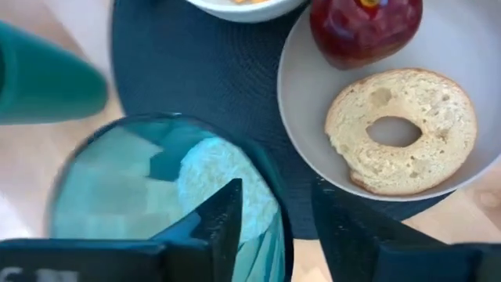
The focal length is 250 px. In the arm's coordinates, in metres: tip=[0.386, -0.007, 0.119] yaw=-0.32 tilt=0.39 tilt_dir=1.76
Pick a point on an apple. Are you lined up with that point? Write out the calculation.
Apple: pixel (362, 28)
Going straight down, the gripper lands at: (291, 162)
Error right in the image: about 0.046 m
Error up in the image: about 0.085 m
Image right, in the arm's axes = (cos(yaw), sin(yaw)) = (cos(-0.32), sin(-0.32)) = (0.949, -0.315)
Image up, in the arm's axes = (-sin(yaw), cos(yaw)) = (0.315, 0.949)
Move = error right * image right + error up * image up = 0.046 * (0.949, -0.315) + 0.085 * (0.315, 0.949) = (0.070, 0.066) m
Target = tip + move = (0.386, -0.007) + (0.070, 0.066) = (0.456, 0.059) m
Distance to move = sqrt(0.070^2 + 0.066^2) = 0.096 m
Lined up (within 0.02 m)? 0.096 >= 0.02, so no
